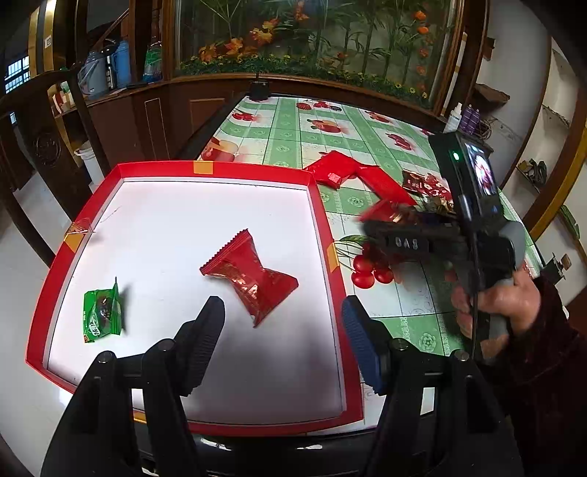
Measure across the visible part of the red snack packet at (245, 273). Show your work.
Actual size ≈ 6.1 cm
Edge pixels: (221, 249), (278, 305)
Size in the image = √((278 - 221)² + (305 - 249)²) = 80 px
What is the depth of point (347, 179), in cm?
32.4
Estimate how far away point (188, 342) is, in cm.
7.5
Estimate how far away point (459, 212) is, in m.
0.128
